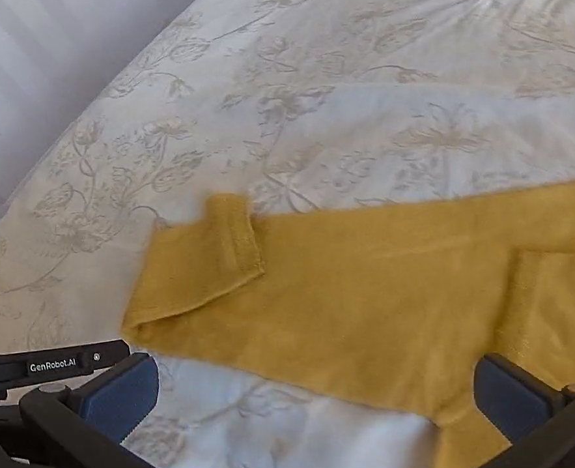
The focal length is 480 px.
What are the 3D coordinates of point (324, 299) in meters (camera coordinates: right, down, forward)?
(0.023, 0.041, 0.305)

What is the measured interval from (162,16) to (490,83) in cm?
125.4

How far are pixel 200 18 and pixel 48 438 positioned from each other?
0.702 m

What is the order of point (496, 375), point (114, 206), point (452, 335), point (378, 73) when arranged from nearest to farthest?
point (496, 375)
point (452, 335)
point (378, 73)
point (114, 206)

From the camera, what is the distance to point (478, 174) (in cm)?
30.2

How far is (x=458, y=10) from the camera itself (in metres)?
0.429

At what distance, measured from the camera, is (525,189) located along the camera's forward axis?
10.93 inches

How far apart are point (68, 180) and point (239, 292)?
324 mm

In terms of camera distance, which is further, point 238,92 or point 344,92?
point 238,92

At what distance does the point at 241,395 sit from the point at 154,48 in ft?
1.785

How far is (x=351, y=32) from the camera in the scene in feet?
1.618

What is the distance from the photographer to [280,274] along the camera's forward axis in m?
0.332

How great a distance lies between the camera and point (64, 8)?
1.105m

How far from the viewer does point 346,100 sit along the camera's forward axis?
0.418 m

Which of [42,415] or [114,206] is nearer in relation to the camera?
[42,415]

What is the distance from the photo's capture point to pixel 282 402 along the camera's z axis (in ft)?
0.912

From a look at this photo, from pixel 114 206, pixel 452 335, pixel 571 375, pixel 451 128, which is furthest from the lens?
pixel 114 206

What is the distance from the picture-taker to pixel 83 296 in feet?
1.389

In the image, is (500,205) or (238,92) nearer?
(500,205)

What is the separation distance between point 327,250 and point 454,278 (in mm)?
91

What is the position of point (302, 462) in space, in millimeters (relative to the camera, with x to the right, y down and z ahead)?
(7, 128, 250)

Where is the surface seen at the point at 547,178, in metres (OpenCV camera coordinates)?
(0.164, -0.036, 0.274)

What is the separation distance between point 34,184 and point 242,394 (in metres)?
0.440
